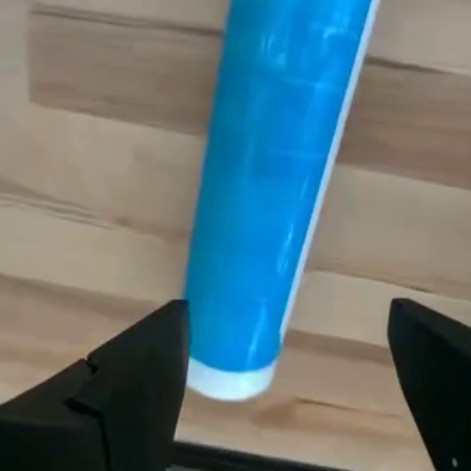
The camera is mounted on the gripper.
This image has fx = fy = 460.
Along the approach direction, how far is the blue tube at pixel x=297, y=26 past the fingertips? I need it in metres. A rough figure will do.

0.05 m

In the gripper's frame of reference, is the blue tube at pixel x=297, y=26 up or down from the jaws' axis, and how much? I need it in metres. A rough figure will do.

0.07 m up

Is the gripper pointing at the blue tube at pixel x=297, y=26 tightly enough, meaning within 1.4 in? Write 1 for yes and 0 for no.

0

